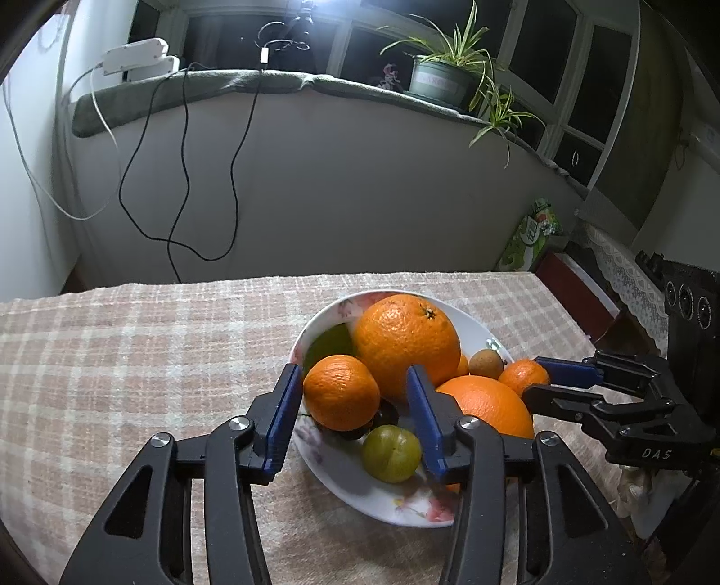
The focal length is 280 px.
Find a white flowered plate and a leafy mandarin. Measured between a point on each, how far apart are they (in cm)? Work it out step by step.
White flowered plate: pixel (356, 491), depth ≈ 11.4 cm
Leafy mandarin: pixel (341, 393), depth ≈ 12.0 cm
Gap in the image plane ≈ 5.4 cm
Depth gap = 12.0 - 11.4 = 0.6 cm
Total distance = √(gap in the image plane² + depth gap²) = √(5.4² + 0.6²) = 5.4 cm
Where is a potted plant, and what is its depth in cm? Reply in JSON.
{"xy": [443, 77], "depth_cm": 42.7}
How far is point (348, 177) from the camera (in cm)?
49.6
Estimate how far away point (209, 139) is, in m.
0.341
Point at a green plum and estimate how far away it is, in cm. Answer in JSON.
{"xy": [390, 453], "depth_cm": 12.7}
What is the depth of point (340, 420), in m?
0.123
